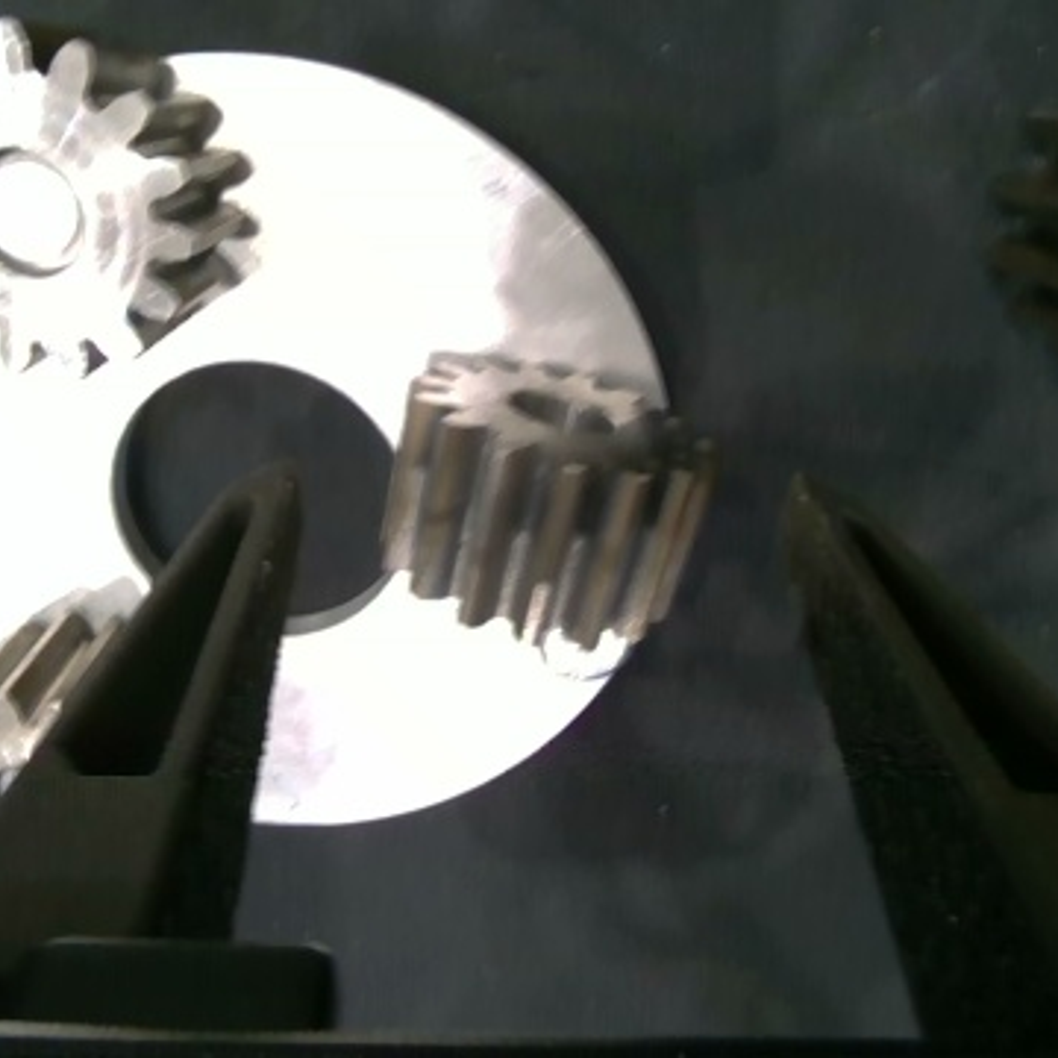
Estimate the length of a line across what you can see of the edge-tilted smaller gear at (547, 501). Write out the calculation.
Actual span ~ 4.0 cm
Edges: (388, 487), (704, 516)
Apparent span = sqrt((704 - 388)**2 + (516 - 487)**2) = 317 px
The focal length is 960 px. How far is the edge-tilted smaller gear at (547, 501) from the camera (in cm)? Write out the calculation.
Distance from the camera = focal length * actual span / apparent span = 960 * 4.0 / 317 = 12.1 cm
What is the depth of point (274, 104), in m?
0.130
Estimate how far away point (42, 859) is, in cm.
7.0
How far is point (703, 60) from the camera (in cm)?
13.6
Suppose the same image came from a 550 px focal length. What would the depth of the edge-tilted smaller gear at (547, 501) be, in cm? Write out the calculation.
Distance from the camera = focal length * actual span / apparent span = 550 * 4.0 / 317 = 6.9 cm
